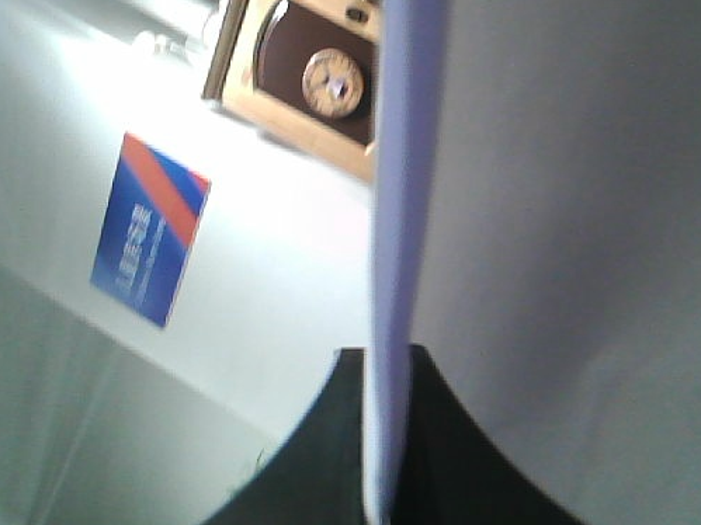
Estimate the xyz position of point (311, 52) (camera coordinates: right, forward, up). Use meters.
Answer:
(-0.094, 1.649, 0.504)

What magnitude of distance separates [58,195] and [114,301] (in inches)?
14.35

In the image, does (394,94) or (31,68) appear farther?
(31,68)

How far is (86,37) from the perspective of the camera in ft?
6.29

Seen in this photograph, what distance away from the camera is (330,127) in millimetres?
1710

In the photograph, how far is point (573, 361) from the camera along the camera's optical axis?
475mm

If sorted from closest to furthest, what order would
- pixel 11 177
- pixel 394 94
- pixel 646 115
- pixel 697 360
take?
pixel 394 94
pixel 646 115
pixel 697 360
pixel 11 177

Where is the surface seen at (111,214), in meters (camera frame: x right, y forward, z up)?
(-0.705, 2.096, 0.145)

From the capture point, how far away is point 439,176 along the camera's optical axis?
0.49 meters

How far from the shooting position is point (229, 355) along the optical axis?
2.15m

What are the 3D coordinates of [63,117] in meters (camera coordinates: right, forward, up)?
(-0.820, 2.024, 0.419)

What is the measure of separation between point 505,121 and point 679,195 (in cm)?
11.6

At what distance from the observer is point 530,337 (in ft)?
1.60

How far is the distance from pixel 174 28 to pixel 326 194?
27.51 inches

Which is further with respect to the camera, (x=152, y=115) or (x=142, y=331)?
(x=142, y=331)

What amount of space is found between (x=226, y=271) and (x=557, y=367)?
1.62 meters

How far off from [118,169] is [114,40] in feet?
1.18

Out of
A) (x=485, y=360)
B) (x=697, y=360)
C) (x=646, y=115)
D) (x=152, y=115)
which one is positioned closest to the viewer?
(x=646, y=115)

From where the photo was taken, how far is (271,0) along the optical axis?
1.63m

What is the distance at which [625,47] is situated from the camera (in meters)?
0.39

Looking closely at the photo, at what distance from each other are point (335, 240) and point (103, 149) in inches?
28.95

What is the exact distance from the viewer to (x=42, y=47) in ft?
6.42
